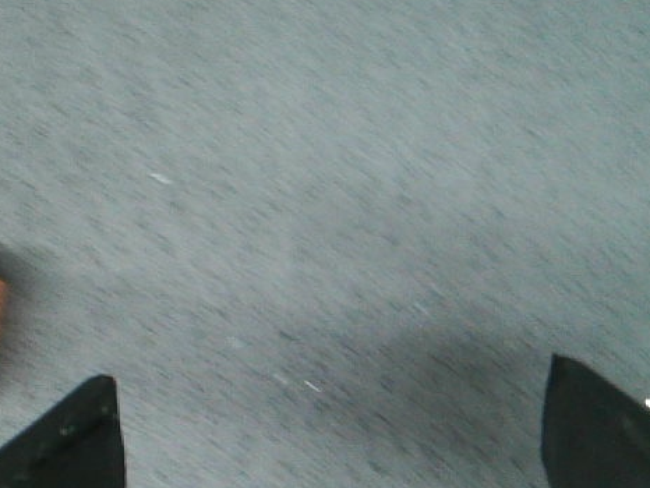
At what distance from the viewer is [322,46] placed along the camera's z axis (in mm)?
383

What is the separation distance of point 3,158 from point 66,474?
0.297 metres

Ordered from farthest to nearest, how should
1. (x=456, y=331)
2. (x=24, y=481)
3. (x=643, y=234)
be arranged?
(x=643, y=234)
(x=456, y=331)
(x=24, y=481)

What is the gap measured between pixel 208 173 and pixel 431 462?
17.9cm

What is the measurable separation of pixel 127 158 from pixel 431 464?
213 mm

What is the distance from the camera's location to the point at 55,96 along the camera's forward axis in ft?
1.182

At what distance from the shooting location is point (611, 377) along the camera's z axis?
340 millimetres

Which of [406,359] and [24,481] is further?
[406,359]

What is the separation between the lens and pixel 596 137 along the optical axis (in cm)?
38.0

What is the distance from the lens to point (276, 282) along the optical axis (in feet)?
1.117

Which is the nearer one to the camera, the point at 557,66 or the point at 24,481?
the point at 24,481

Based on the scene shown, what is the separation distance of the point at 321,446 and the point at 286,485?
23mm

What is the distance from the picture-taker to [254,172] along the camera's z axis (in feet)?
1.171

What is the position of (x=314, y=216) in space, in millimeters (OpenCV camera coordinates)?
(-5, -14, 352)

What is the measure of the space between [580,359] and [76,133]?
0.916ft

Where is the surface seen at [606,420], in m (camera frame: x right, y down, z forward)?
(0.037, 0.023, 0.093)

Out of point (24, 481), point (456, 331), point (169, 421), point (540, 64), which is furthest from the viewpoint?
point (540, 64)

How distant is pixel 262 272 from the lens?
341 millimetres

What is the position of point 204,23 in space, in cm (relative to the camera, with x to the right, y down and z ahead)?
(-6.7, -12.3, 38.1)

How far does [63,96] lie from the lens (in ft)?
1.183

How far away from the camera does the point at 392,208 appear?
1.172 ft

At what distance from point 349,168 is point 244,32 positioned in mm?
98

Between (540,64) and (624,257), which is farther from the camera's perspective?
(540,64)
